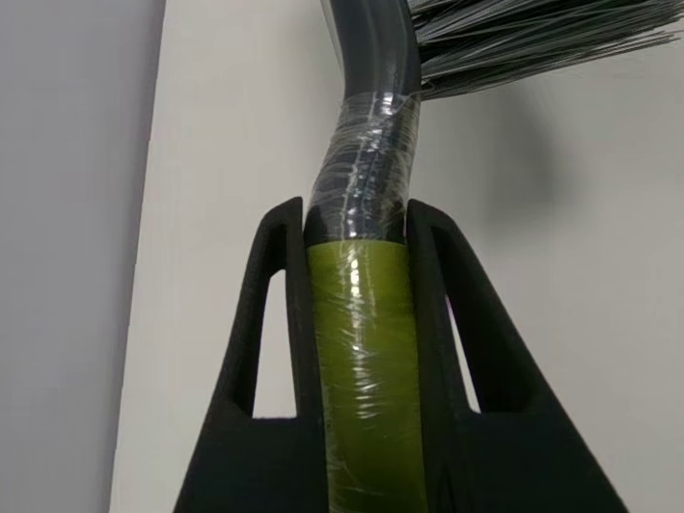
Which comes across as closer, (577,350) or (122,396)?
(577,350)

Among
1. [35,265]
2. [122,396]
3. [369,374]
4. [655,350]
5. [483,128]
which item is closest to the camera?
[369,374]

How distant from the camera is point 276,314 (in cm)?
27.1

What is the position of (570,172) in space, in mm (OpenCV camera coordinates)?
(78, -29, 217)

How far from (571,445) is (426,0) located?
10.3cm

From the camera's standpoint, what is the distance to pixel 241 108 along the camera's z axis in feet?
0.977

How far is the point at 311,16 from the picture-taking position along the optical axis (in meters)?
0.284

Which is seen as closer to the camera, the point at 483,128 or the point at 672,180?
the point at 672,180

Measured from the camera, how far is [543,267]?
21.8cm

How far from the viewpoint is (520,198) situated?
225 mm

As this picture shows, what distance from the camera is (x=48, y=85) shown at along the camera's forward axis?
11.13 inches

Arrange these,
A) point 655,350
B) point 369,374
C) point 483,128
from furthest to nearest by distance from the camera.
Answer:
point 483,128
point 655,350
point 369,374

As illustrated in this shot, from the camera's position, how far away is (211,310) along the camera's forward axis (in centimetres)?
29.0

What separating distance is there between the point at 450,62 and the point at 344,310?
0.068 metres

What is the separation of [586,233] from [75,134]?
0.233 metres

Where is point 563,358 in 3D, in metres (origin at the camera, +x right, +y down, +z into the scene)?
(0.074, 0.034, 0.211)

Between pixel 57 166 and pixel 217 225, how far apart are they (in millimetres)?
80

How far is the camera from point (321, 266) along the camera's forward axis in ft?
0.374

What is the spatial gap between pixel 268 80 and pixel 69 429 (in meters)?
0.191

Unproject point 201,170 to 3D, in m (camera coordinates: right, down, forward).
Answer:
(-0.070, -0.043, 0.306)

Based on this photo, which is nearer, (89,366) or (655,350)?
(655,350)

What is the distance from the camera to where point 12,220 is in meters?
0.268

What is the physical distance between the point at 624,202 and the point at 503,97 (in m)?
0.059
